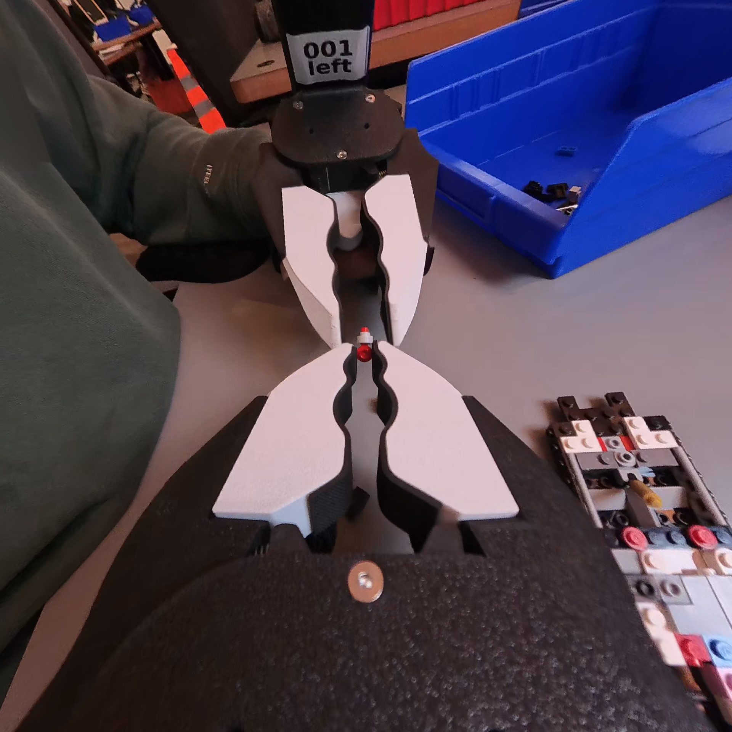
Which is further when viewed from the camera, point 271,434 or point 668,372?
point 668,372

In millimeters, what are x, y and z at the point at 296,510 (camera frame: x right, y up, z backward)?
(-15, -31, -65)

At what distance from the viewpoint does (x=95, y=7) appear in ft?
9.860

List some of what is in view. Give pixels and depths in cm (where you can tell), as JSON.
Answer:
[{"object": "blue bin", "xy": [554, 158], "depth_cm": 31.9}, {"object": "grey table", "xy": [515, 336], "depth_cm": 20.7}, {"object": "red pin", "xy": [363, 345]}]

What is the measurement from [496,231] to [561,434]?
0.550 ft

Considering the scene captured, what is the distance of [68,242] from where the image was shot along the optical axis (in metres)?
0.195

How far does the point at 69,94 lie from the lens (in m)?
0.236

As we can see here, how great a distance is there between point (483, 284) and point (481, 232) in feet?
0.227

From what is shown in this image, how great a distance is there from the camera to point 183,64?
1.727m

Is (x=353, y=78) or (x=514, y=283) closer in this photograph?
(x=353, y=78)

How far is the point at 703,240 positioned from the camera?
22.4 cm

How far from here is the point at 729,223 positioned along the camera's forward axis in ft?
0.750

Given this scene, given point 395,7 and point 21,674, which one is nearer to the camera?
point 21,674

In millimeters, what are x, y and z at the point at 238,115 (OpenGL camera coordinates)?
(-345, 676, -828)

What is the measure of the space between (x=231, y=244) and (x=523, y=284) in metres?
0.270

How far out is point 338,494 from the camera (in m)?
0.071

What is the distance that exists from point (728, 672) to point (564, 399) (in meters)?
0.105

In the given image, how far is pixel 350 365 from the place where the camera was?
12.1 centimetres
